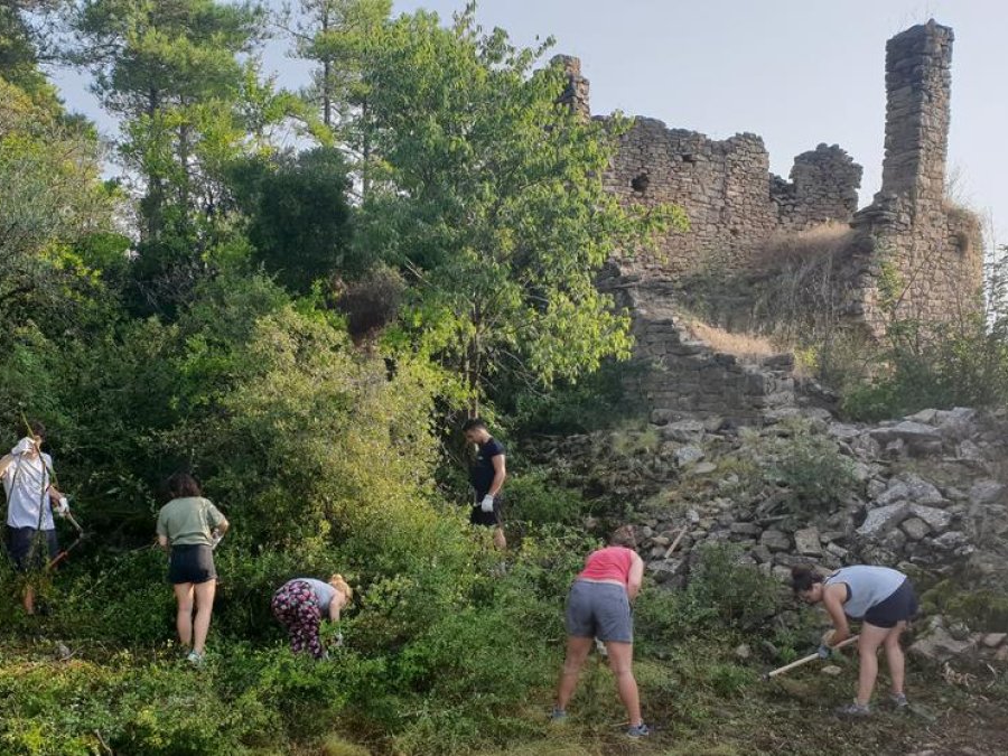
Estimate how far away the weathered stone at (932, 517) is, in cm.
816.4
